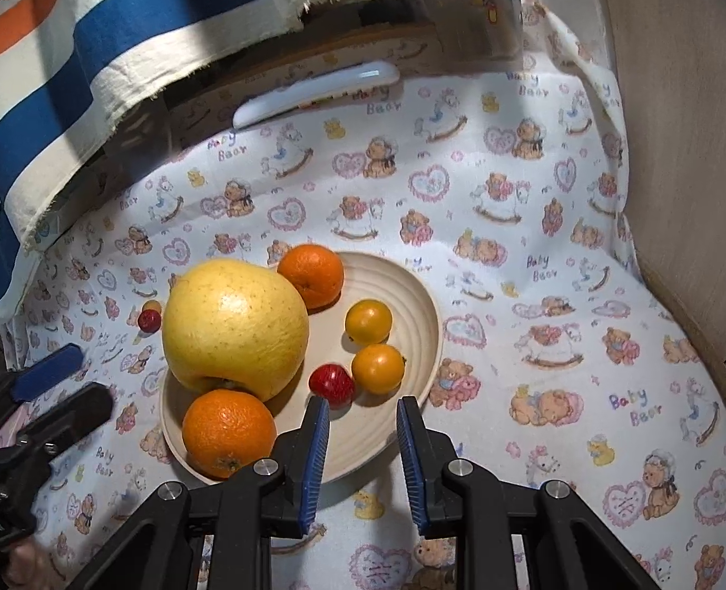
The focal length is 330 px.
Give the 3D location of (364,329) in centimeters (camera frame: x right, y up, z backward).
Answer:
(0.1, -2.1, -19.4)

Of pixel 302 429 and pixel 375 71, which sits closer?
pixel 302 429

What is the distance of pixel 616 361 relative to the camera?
0.525 feet

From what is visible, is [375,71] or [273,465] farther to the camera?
[375,71]

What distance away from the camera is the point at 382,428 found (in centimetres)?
15.6

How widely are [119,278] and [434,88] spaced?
0.397 m

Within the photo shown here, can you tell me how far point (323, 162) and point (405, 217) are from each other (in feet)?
0.290

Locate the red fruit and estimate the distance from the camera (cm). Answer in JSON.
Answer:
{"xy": [330, 385], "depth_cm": 16.1}

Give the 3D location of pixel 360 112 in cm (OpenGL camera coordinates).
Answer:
(-0.2, 14.6, -22.9)

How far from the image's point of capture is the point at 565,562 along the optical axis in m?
0.039

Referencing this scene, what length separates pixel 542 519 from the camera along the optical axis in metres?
0.056

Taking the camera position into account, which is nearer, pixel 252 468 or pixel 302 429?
pixel 252 468

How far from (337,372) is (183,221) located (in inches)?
9.16

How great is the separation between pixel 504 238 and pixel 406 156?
0.358ft

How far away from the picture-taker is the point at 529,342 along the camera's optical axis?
0.631 feet

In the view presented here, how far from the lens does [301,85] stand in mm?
211

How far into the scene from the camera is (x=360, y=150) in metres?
0.250

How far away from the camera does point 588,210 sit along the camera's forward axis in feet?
0.834

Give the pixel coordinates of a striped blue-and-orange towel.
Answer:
[47, 89]

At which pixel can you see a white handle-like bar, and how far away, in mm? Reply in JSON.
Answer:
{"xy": [316, 92], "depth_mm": 210}
